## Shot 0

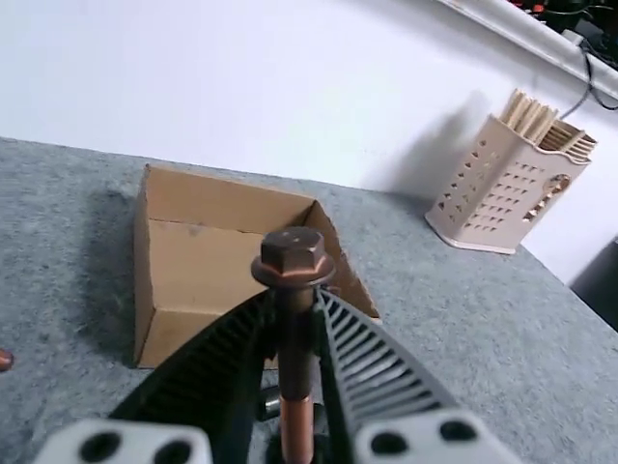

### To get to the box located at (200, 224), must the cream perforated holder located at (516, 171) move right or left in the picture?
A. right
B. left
B

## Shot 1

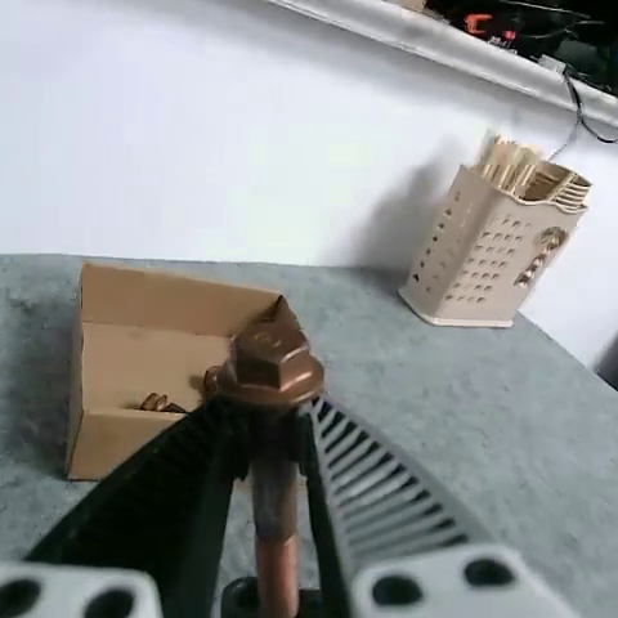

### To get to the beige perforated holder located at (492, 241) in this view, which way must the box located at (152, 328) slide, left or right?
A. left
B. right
B

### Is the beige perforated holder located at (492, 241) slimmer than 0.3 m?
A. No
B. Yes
B

